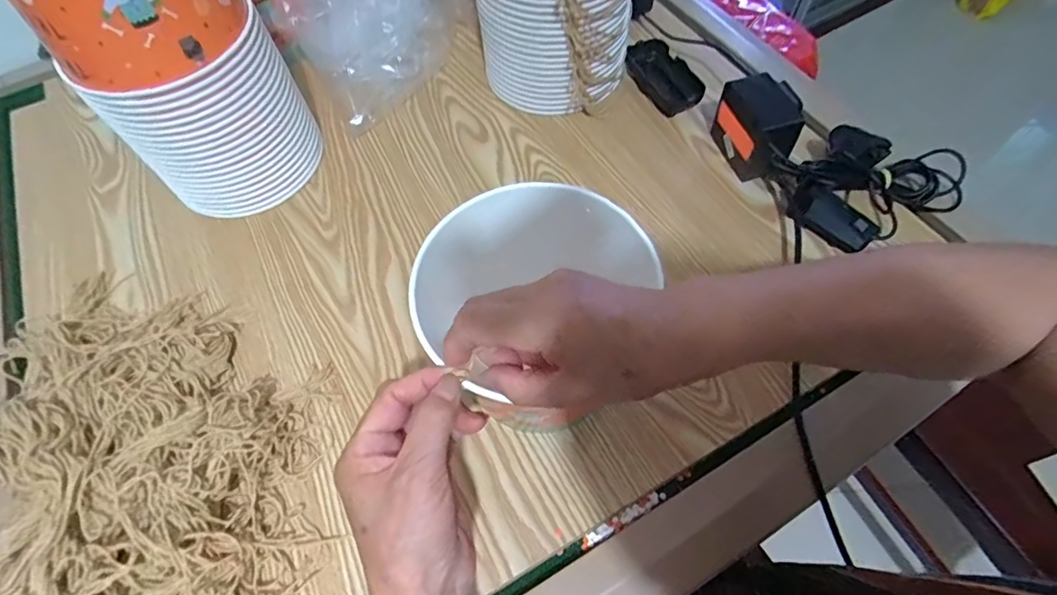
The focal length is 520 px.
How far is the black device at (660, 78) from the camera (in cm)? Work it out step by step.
Opposite edges: (631, 44), (691, 108)
Real size ≈ 10.3 cm
Size in the image = sqrt((691 - 631)^2 + (108 - 44)^2) = 88 px
Depth = focal length * real size / size in the image = 520 * 10.3 / 88 = 60.9 cm
